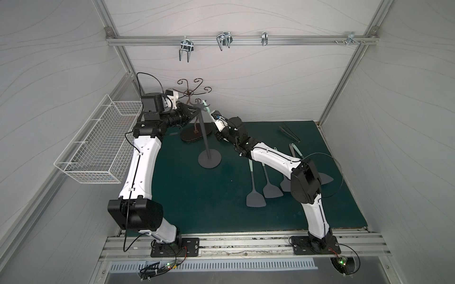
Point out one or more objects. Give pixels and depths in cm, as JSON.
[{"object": "mint grey pointed spatula", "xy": [293, 145], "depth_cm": 111.2}, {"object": "metal kitchen tongs", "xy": [298, 139], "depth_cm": 114.3}]
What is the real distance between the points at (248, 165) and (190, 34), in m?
0.741
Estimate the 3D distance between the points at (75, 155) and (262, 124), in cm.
99.0
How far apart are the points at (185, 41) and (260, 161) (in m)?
0.633
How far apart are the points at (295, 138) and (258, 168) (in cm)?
35.8
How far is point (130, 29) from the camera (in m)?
0.794
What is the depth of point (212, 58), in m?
0.903
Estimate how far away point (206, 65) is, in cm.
93.3
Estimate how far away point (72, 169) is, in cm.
57.8
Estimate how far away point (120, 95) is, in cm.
82.6
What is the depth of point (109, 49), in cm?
79.8
